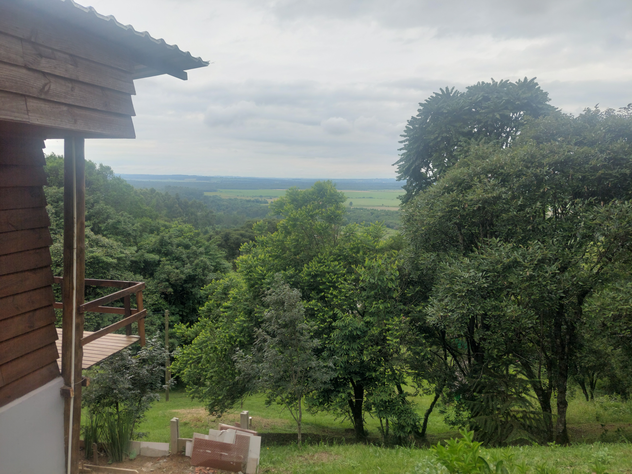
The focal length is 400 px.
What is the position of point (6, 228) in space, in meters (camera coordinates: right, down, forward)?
(-3.57, -0.10, 4.58)

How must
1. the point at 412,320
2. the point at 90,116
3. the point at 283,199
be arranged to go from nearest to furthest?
the point at 90,116, the point at 412,320, the point at 283,199

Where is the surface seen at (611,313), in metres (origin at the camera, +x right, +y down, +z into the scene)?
(5.95, 1.54, 7.98)

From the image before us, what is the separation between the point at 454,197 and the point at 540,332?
166 inches

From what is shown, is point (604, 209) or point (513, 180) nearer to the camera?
point (604, 209)

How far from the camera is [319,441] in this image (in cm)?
1361

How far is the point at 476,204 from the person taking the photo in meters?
10.6

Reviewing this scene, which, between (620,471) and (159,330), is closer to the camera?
(620,471)

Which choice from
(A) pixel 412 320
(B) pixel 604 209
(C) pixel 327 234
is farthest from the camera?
(C) pixel 327 234

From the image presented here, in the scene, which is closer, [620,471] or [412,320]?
[620,471]

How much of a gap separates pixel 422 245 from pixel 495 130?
357 inches

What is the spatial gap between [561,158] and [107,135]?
32.0 ft

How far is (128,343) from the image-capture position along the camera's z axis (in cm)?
723

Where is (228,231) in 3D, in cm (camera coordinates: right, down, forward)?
(-1080, -67, 4919)

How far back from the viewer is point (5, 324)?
4.55m

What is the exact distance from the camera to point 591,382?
16.8 m

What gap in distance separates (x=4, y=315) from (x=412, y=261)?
10759mm

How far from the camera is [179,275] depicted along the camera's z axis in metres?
27.3

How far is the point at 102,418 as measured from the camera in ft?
28.3

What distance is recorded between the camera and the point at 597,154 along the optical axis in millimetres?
9484

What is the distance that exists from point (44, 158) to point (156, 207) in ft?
182

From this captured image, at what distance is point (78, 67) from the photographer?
13.7ft

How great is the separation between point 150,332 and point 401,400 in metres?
16.4
